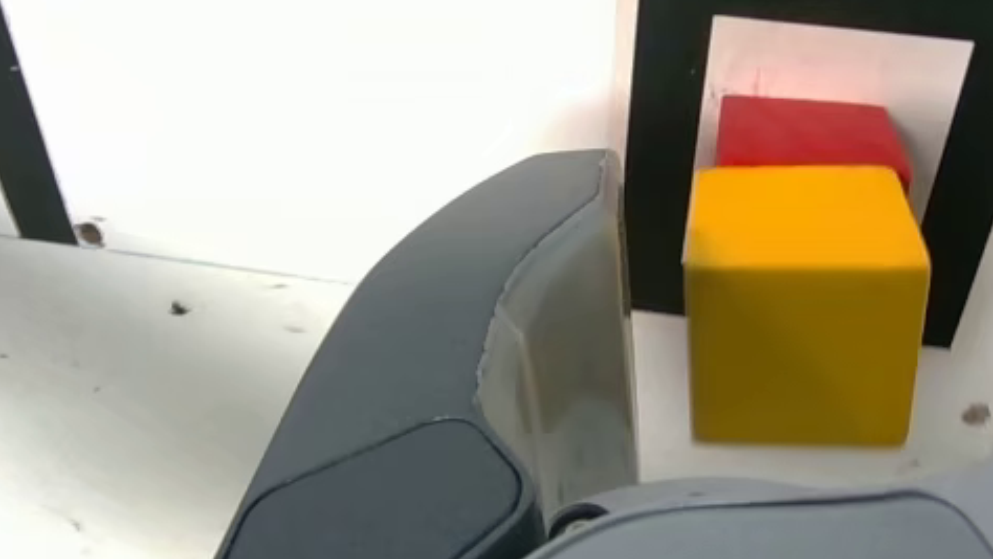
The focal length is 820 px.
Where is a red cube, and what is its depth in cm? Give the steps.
Position in the image: (763, 132)
Edge pixels: (720, 125), (903, 150)
Apparent size = √((903 - 720)² + (150 - 125)²) = 185 px
Physical size ≈ 4.1 cm
Depth = focal length · physical size / apparent size = 820 · 4.1 / 185 = 18.2 cm
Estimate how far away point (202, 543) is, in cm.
32.2
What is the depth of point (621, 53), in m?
0.203
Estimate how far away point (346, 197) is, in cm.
23.4
